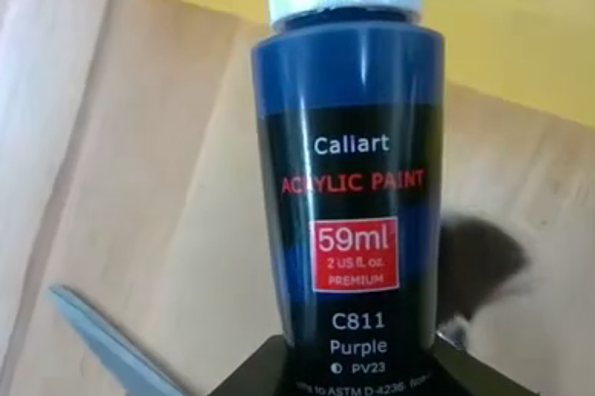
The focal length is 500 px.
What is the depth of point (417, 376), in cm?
8.9
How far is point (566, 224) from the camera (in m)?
0.17
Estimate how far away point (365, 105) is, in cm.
7.5
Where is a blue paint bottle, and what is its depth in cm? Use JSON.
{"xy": [348, 62], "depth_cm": 7.4}
